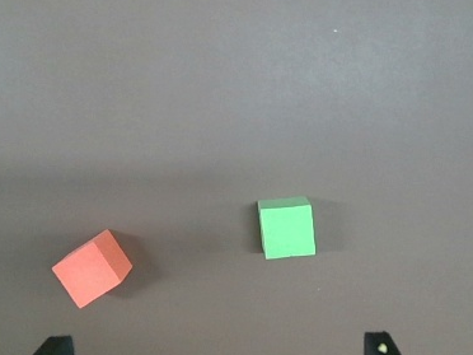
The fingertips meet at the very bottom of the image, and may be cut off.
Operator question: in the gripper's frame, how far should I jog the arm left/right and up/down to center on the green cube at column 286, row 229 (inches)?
Right: 2.1 in and down: 2.6 in
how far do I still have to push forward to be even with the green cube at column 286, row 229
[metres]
0.396 m
